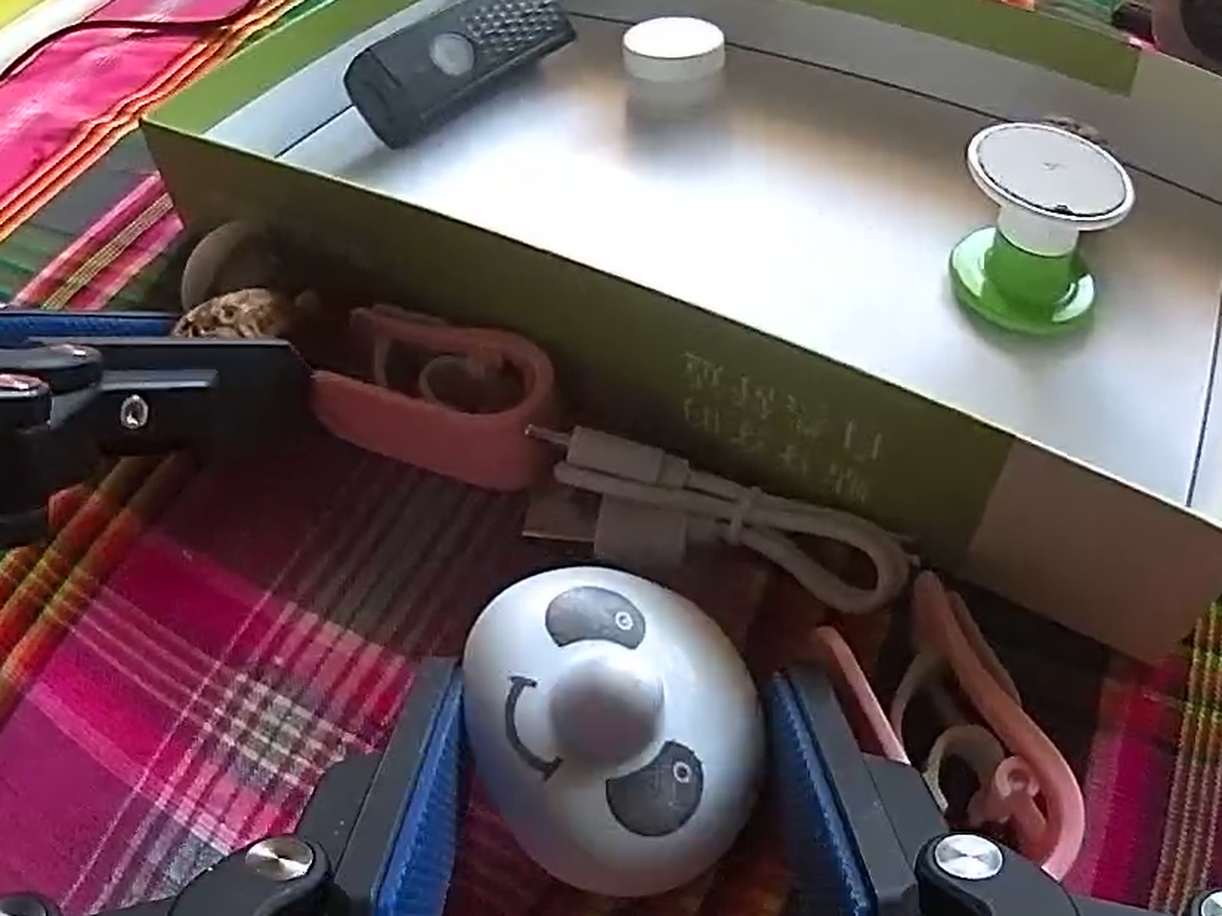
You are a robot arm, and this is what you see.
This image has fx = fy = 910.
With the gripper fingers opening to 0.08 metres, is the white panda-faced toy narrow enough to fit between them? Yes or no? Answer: yes
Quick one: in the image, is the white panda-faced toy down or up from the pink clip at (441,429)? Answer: down
